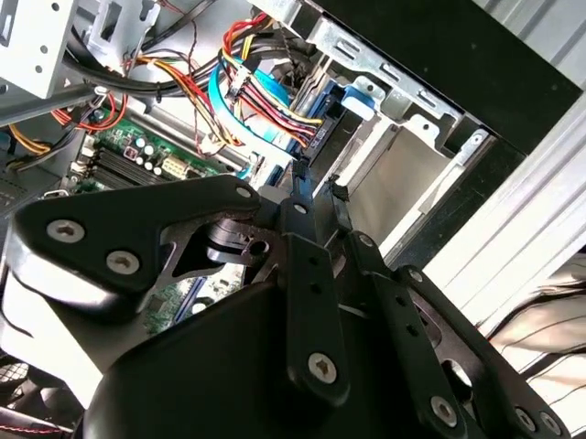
Could you figure out which of the spot at (346, 420) and the spot at (428, 130) is farther away?
Answer: The spot at (428, 130).
What's the range from the camera to the spot at (270, 109)?
Answer: 18.4 centimeters.
distance camera the spot at (105, 117)
Answer: 32.8 centimeters.
the depth at the spot at (383, 314)?
Answer: 8.7 centimeters.
